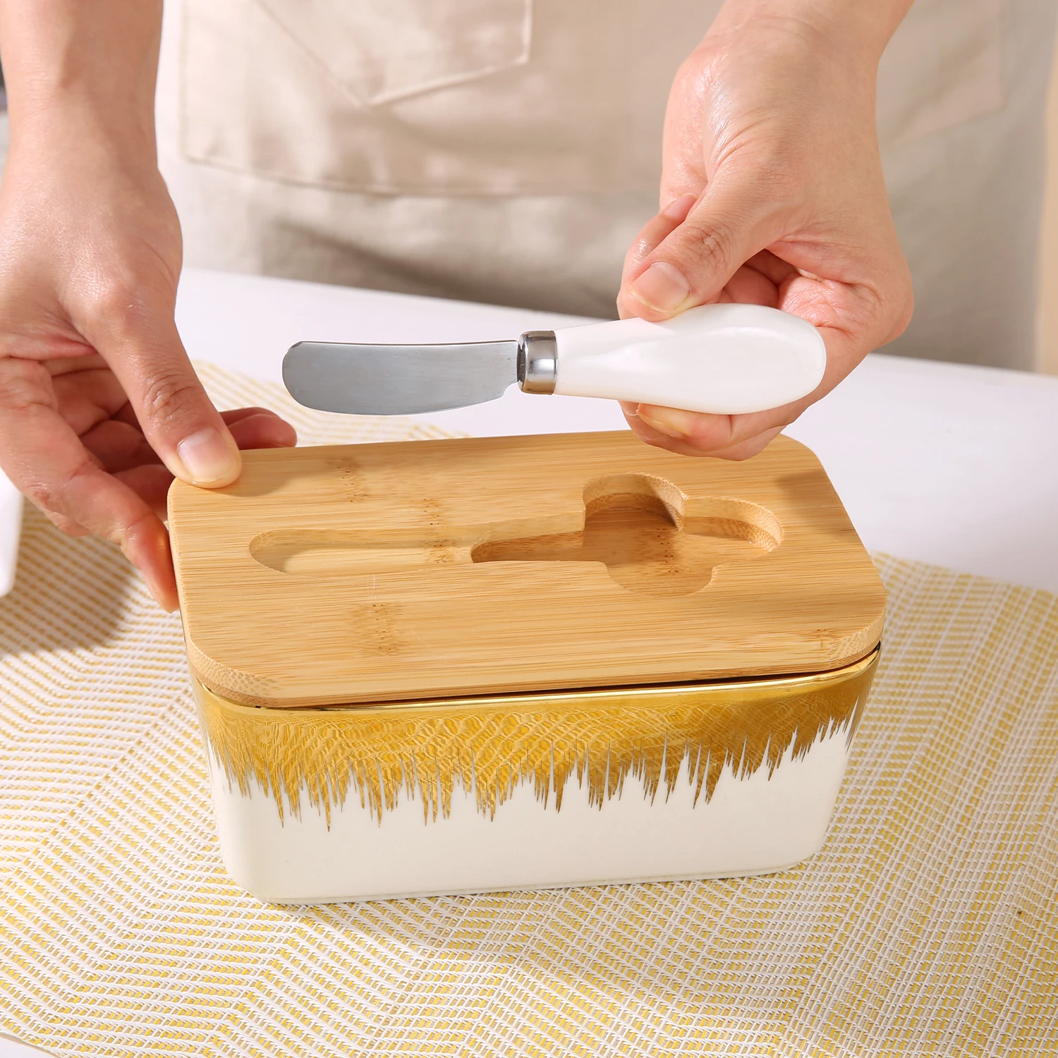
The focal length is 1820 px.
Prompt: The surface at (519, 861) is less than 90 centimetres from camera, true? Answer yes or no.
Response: Yes.

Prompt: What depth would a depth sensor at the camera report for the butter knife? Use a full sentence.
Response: The distance between the lens and the butter knife is 43.3 centimetres.

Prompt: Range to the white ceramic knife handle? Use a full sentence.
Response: From the lens, the white ceramic knife handle is about 43.2 centimetres away.

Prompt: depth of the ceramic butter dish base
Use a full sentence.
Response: From where the picture was taken, the ceramic butter dish base is about 41.2 centimetres away.

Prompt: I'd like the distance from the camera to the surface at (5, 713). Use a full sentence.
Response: The estimated depth of the surface at (5, 713) from the camera is 49.5 centimetres.

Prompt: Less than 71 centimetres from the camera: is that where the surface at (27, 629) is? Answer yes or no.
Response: Yes.

